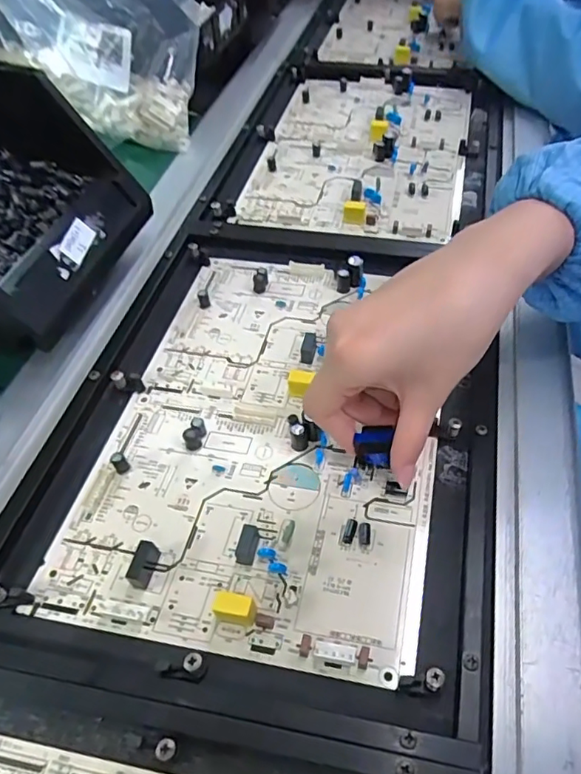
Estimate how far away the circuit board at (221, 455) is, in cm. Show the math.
Opposite edges: (292, 261), (213, 654)
True size ≈ 25.4 cm
Apparent size = √((292 - 213)² + (654 - 261)²) = 401 px
Focal length ≈ 540 px
Distance = focal length · true size / apparent size = 540 · 25.4 / 401 = 34.2 cm
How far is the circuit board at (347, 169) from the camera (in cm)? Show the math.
Opposite edges: (239, 193), (463, 193)
True size ≈ 22.4 cm
Apparent size = 463 - 239 = 224 px
Distance = focal length · true size / apparent size = 540 · 22.4 / 224 = 54.0 cm
